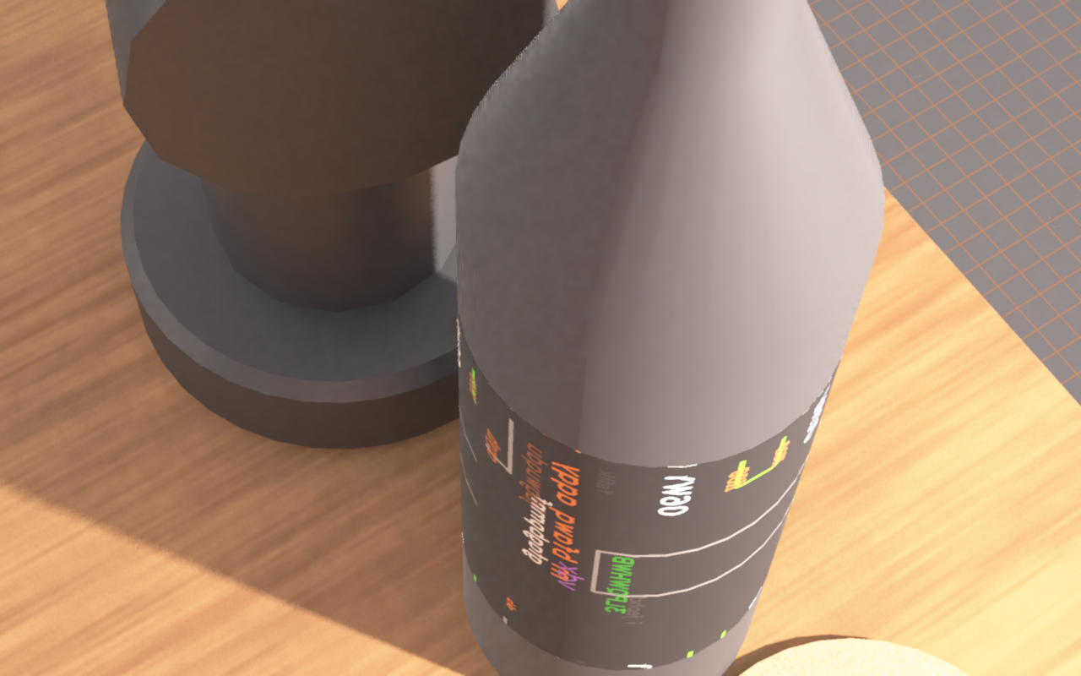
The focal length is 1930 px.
distance camera to pixel (x=446, y=162) (cm):
47
pixel (x=795, y=424) rearward offset from pixel (x=664, y=251) (cm):
5
spatial distance pixel (x=446, y=162) to pixel (x=664, y=251) (cm):
17
pixel (x=343, y=335) depth (from camera) (cm):
50
distance to pixel (x=129, y=227) minus distance to pixel (x=197, y=84) (cm):
13
pixel (x=439, y=137) depth (from camera) (cm):
42
est. distance pixel (x=129, y=227) to pixel (x=439, y=137) (cm):
13
pixel (x=795, y=424) → pixel (x=197, y=84) length (cm):
13
